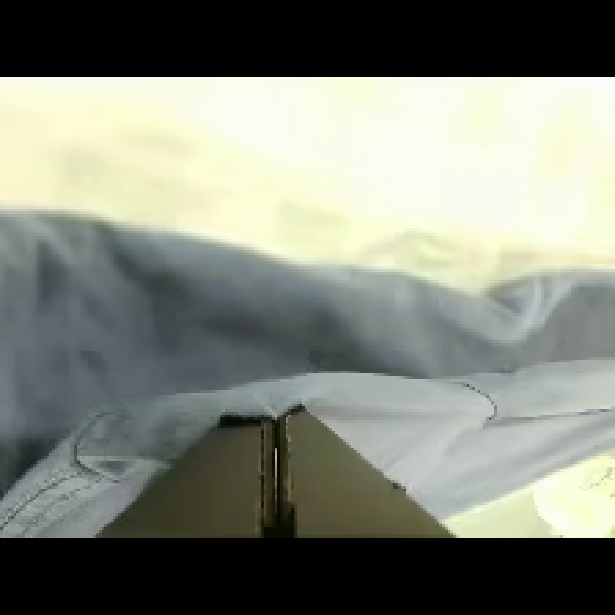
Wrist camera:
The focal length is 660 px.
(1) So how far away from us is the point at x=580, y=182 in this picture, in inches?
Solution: 13.9
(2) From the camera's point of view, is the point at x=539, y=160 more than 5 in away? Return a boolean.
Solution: true
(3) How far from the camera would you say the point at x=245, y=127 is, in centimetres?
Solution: 20.9
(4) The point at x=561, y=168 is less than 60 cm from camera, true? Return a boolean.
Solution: true
